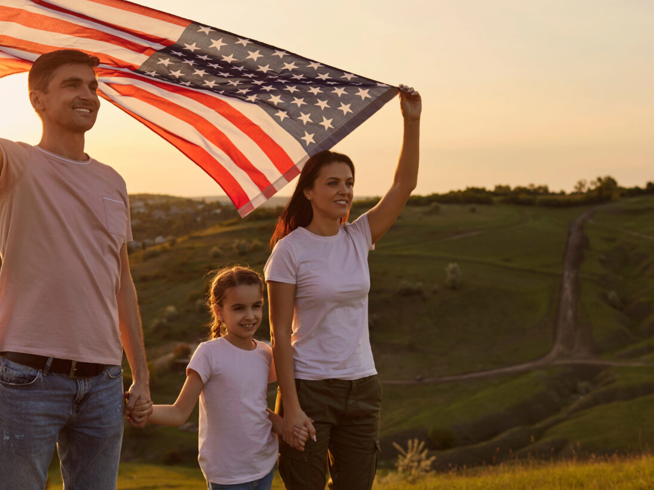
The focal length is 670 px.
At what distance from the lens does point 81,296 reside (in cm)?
288

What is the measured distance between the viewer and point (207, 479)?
3.84 metres

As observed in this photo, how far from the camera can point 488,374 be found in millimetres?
44405

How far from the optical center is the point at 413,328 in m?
52.3

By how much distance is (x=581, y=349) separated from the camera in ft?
154

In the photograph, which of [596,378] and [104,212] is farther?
[596,378]

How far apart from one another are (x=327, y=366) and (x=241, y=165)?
1.58 metres

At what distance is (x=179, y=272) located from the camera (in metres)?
67.6

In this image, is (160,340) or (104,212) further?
(160,340)

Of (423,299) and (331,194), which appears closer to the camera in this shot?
(331,194)

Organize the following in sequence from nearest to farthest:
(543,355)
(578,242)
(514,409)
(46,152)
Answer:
(46,152)
(514,409)
(543,355)
(578,242)

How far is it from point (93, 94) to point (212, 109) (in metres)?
1.63

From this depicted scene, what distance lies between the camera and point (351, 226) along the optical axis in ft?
14.0

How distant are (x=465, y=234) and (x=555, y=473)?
63776 mm

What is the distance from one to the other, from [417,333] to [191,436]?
21318 millimetres

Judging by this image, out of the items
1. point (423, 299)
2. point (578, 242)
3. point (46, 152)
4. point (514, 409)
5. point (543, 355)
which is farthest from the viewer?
point (578, 242)

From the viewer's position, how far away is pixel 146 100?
4593mm

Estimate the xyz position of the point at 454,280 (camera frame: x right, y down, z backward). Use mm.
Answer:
(10661, 3025, -57591)

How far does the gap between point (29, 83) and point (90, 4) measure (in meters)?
1.42

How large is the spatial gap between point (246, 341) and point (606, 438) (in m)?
27.1

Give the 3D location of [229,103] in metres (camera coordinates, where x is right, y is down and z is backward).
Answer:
(-0.69, -1.00, -4.66)

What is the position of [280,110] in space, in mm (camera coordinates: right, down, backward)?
(-326, -934, -4594)

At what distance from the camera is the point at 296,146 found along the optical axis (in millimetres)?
4459
